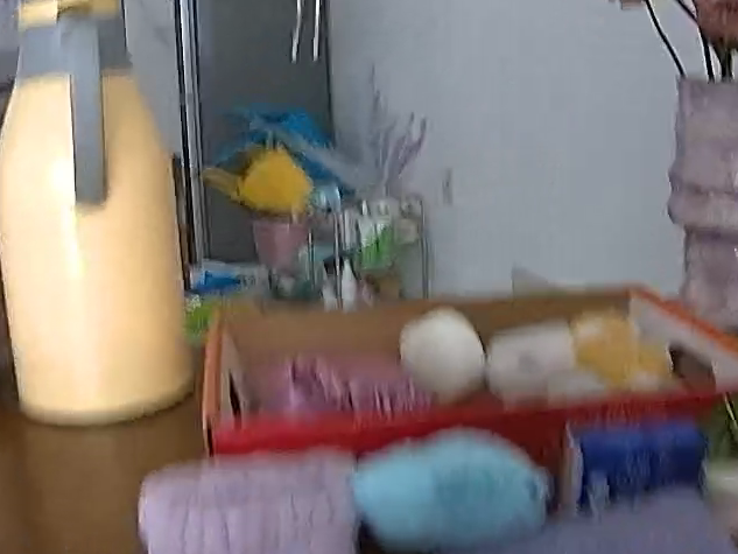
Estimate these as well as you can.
The red box at [250, 334] is fixed in place; which horizontal direction should the blue plush toy be shifted to reach it? left
which direction in depth does the red box at [250, 334] travel to get to the blue plush toy: farther from the camera or closer to it? closer
In the image, going from the blue plush toy to the red box at [250, 334], is the direction up or down? up
Is the blue plush toy slimmer than 1 inch? nope
